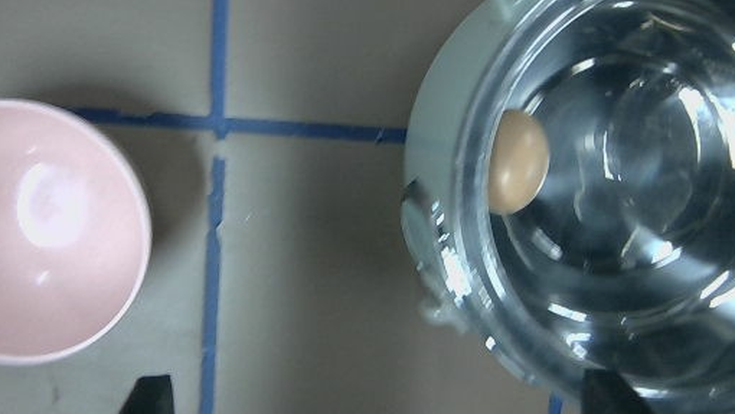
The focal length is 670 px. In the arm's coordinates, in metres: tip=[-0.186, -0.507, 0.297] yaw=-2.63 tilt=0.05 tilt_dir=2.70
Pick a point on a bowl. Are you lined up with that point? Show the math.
Bowl: pixel (10, 221)
Going straight down, the gripper lands at: (326, 171)
Error right in the picture ≈ -0.204 m
Error up in the picture ≈ -0.025 m
Picture right, in the arm's axes = (cos(yaw), sin(yaw)) = (cos(-2.63), sin(-2.63)) = (-0.872, -0.490)
Picture up, in the arm's axes = (-sin(yaw), cos(yaw)) = (0.490, -0.872)
Move = error right × picture right + error up × picture up = -0.204 × (-0.872, -0.490) + (-0.025) × (0.490, -0.872) = (0.166, 0.122) m
Target = tip + move = (-0.186, -0.507) + (0.166, 0.122) = (-0.020, -0.385) m
Distance to move = √(0.166² + 0.122²) = 0.206 m
Lined up (within 0.02 m)? 0.206 ≥ 0.02, so no
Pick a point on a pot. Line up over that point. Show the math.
Pot: pixel (636, 270)
Going straight down, the gripper lands at: (326, 171)
Error right in the picture ≈ 0.192 m
Error up in the picture ≈ -0.058 m
Picture right, in the arm's axes = (cos(yaw), sin(yaw)) = (cos(-2.63), sin(-2.63)) = (-0.872, -0.490)
Picture up, in the arm's axes = (-sin(yaw), cos(yaw)) = (0.490, -0.872)
Move = error right × picture right + error up × picture up = 0.192 × (-0.872, -0.490) + (-0.058) × (0.490, -0.872) = (-0.196, -0.044) m
Target = tip + move = (-0.186, -0.507) + (-0.196, -0.044) = (-0.382, -0.551) m
Distance to move = √((-0.196)² + (-0.044)²) = 0.201 m
Lined up already (within 0.02 m)? 0.201 ≥ 0.02, so no
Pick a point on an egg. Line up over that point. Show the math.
Egg: pixel (520, 155)
Going straight down, the gripper lands at: (326, 171)
Error right in the picture ≈ 0.105 m
Error up in the picture ≈ 0.023 m
Picture right, in the arm's axes = (cos(yaw), sin(yaw)) = (cos(-2.63), sin(-2.63)) = (-0.872, -0.490)
Picture up, in the arm's axes = (-sin(yaw), cos(yaw)) = (0.490, -0.872)
Move = error right × picture right + error up × picture up = 0.105 × (-0.872, -0.490) + 0.023 × (0.490, -0.872) = (-0.080, -0.072) m
Target = tip + move = (-0.186, -0.507) + (-0.080, -0.072) = (-0.266, -0.579) m
Distance to move = √((-0.080)² + (-0.072)²) = 0.108 m
Lined up already (within 0.02 m)? 0.108 ≥ 0.02, so no
